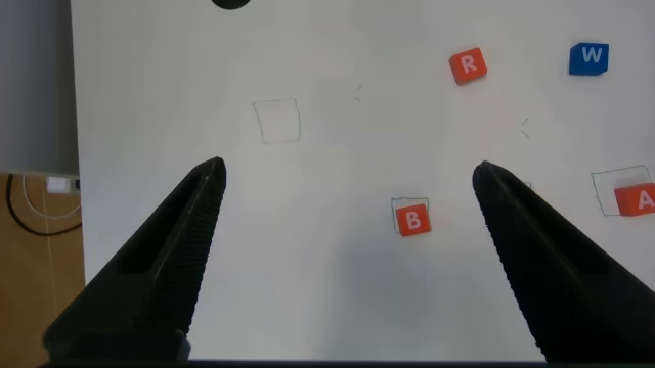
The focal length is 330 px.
Give me the range from the camera to point (534, 352). Use meters. Answer: 0.342
Give me the range from the camera to point (58, 157). Use meters. Answer: 0.419
Give me the range from the camera to point (652, 195). Use meters. Answer: 0.331
Give me the range from the camera to point (387, 128). Use meters. Answer: 0.365
Give me the range from the camera to point (634, 212). Use meters. Answer: 0.338
Give me the range from the camera to point (40, 101). Use meters. Answer: 0.396
Find the depth of point (627, 248). Use meters. Answer: 0.344
